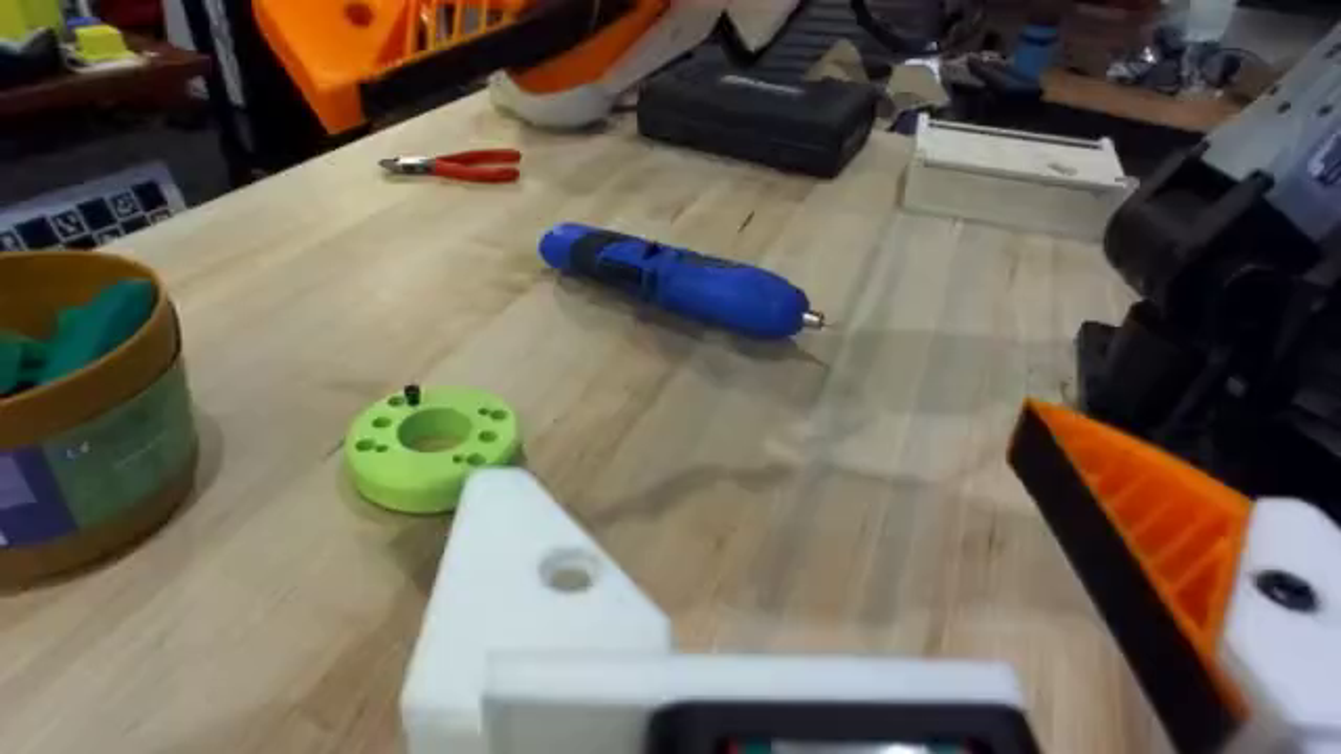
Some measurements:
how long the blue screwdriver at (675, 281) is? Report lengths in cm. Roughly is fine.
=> 22cm
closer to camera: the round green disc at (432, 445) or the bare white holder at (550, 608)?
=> the bare white holder
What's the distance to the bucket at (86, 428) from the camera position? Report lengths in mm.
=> 304mm
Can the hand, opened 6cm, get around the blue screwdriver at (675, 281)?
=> yes
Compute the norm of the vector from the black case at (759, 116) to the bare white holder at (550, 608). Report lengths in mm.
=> 728mm
